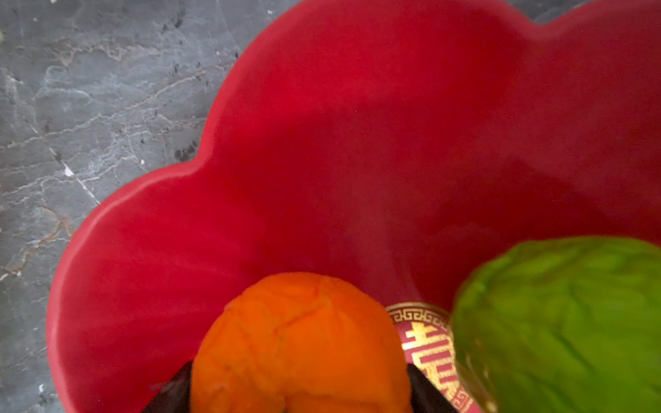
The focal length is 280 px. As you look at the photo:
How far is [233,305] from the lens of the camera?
78 mm

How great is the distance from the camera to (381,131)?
0.321ft

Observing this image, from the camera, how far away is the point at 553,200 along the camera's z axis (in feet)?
0.37

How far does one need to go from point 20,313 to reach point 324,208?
158 millimetres

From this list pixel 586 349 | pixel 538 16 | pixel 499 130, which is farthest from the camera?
pixel 538 16

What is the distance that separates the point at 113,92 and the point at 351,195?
0.11 metres

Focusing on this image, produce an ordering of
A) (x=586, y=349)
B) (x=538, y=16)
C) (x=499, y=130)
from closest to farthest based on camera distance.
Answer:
(x=586, y=349)
(x=499, y=130)
(x=538, y=16)

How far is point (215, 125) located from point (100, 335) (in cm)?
7.1

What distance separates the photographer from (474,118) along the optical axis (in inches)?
3.76

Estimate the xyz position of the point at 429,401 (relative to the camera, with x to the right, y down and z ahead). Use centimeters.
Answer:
(2.5, 4.7, 7.5)

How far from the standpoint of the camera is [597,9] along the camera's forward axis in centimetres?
7.1

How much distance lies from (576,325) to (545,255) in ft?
0.09

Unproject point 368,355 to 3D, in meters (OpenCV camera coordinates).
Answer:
(0.009, 0.036, 0.073)

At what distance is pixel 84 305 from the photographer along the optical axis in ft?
0.25

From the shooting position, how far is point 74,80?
114 millimetres

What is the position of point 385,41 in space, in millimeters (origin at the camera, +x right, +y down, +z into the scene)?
(14, -40, 75)

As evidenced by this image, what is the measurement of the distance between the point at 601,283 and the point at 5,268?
0.23 meters

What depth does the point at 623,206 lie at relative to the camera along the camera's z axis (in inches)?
4.16

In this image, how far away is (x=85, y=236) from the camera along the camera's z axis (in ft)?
0.23

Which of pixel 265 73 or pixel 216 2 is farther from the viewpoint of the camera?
pixel 216 2

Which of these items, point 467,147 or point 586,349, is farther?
point 467,147

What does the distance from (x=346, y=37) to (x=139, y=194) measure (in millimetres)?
65

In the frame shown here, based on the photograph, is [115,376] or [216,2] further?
[216,2]
